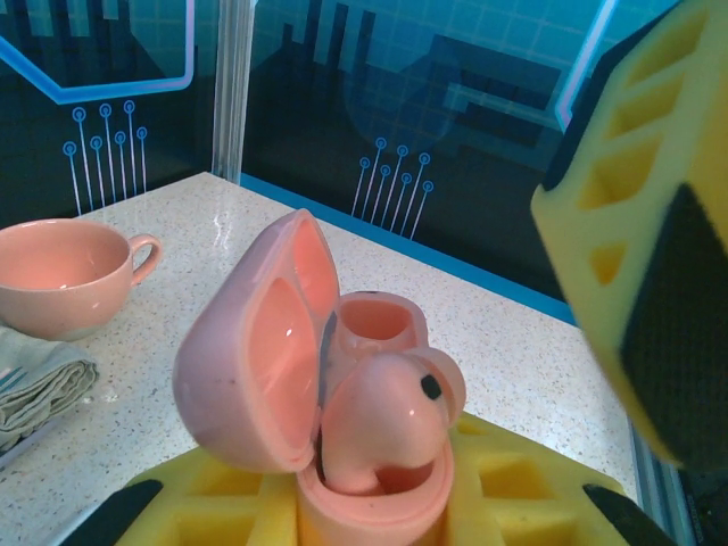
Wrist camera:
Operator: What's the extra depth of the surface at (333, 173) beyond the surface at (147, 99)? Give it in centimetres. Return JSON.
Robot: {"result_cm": 13.2}
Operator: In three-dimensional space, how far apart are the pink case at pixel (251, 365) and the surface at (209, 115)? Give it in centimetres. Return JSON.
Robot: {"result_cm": 77.8}
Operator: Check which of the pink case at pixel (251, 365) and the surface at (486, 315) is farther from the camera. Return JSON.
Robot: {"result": "surface at (486, 315)"}
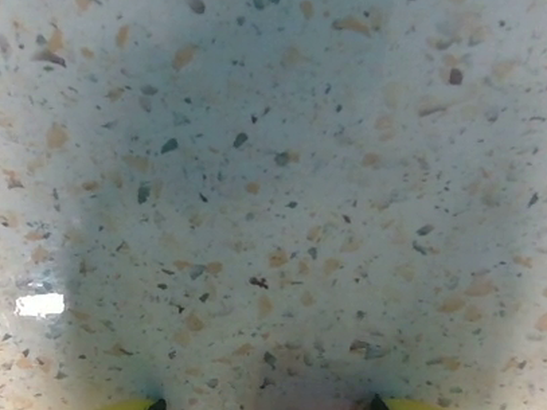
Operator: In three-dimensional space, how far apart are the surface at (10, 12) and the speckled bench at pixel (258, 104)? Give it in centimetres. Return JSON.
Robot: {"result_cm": 3.4}
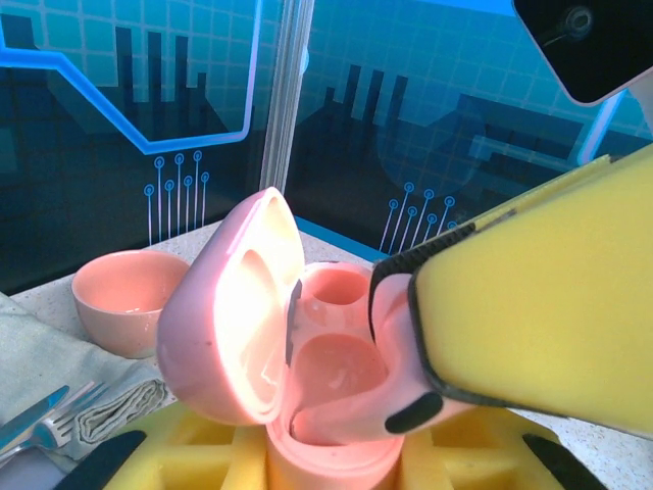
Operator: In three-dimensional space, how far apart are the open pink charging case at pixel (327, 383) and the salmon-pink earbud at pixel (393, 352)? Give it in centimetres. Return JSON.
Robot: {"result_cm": 2.1}
